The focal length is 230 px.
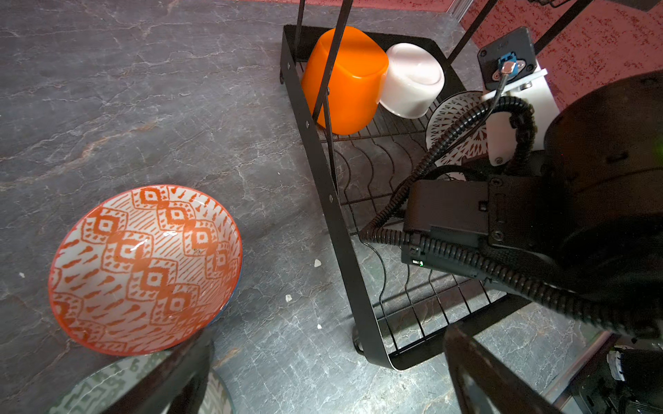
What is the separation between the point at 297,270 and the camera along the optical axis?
0.267 meters

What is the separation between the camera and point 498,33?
0.611 meters

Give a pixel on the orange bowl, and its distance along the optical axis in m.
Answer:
[344,82], 0.272 m

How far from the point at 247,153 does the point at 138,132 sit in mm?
126

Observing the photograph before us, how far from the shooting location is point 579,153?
0.106m

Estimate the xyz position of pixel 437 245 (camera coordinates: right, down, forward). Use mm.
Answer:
(72, 25, 155)

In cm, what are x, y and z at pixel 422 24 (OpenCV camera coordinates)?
(23.1, -41.9, 57.7)

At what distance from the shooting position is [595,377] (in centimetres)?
30.3

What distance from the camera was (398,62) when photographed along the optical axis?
13.63 inches

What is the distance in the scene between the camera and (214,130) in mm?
310

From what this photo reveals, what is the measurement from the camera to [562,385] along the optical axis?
0.976 feet

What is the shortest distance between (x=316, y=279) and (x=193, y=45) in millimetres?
377

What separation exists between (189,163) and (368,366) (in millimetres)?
298

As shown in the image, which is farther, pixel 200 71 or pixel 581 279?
pixel 200 71

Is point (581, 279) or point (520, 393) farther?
point (581, 279)

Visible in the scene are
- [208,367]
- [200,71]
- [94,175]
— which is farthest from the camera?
[200,71]

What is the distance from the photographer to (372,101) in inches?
12.25

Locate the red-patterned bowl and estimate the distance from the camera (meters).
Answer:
[143, 268], 0.205 meters

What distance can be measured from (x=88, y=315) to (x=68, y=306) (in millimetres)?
13
